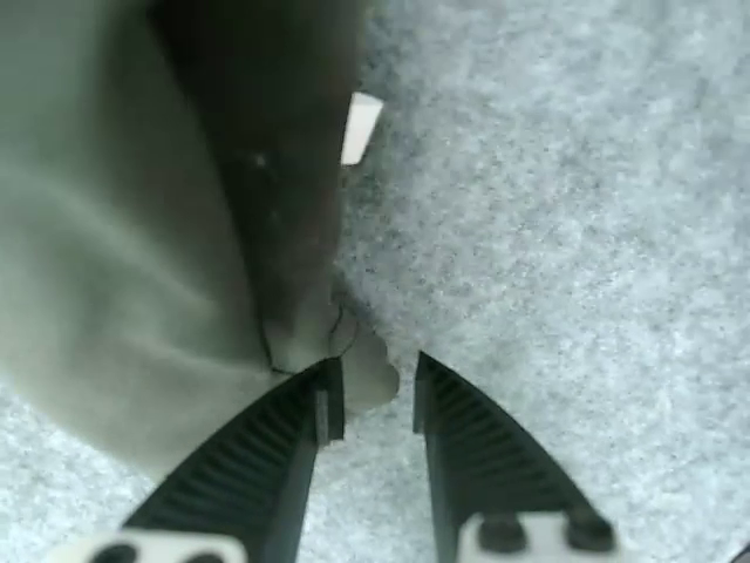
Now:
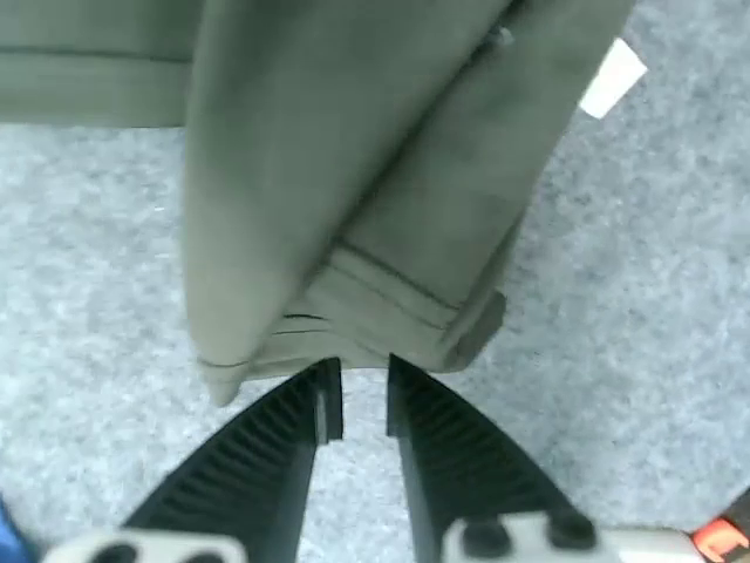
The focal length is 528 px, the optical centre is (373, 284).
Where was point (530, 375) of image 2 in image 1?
hidden
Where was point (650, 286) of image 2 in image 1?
[567, 367]
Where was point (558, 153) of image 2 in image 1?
[423, 247]
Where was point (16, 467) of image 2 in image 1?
out of view
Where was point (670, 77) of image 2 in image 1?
[533, 151]
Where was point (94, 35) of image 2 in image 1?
out of view
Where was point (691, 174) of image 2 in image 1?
[584, 247]
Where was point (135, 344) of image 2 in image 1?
[27, 491]
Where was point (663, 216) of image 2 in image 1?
[563, 294]
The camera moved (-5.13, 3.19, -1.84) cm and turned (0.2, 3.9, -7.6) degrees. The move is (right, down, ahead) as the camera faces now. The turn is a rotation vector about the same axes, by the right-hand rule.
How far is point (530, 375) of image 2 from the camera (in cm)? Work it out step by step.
In image 1: hidden, so can't triangulate
Depth ≈ 19.7 cm
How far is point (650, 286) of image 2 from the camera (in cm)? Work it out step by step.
In image 1: (567, 367)
Lens distortion: small
With the camera's turn undone = (567, 367) rotated by (-0.2, -3.9, 7.6) degrees = (515, 389)
Shift in x = 515 − 650 = -135 px
Pixels from centre = 515 − 373 = 142 px
Depth = (focal length × move right − pixels from centre × move ahead) / shift = (528 × (-5.13) − 142 × (-1.84)) / (-135) = (-2708.64 − (-261.28)) / (-135) = -2447.36 / (-135) = 18.1 cm
